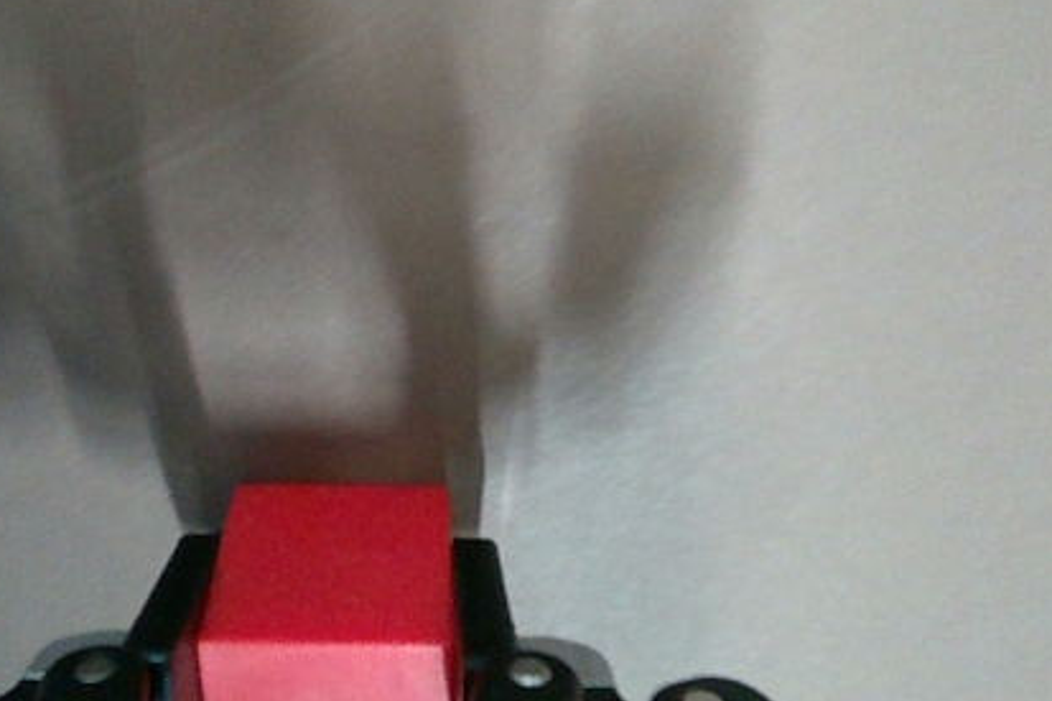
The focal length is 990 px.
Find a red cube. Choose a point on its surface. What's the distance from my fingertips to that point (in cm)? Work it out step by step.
Where the fingertips would meet: at (338, 636), depth ≈ 16.4 cm
Red cube: at (327, 635), depth ≈ 12.7 cm
Forward = object depth − fingertip depth = 12.7 − 16.4 = -3.7 cm
Right of the fingertips ≈ 0.1 cm
Down from the fingertips ≈ -1.4 cm
Distance = √(forward² + right² + down²) = √((-3.7)² + 0.1² + (-1.4)²) = 4.0 cm
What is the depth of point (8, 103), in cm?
13.8
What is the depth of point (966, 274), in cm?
13.9
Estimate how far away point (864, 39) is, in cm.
12.6
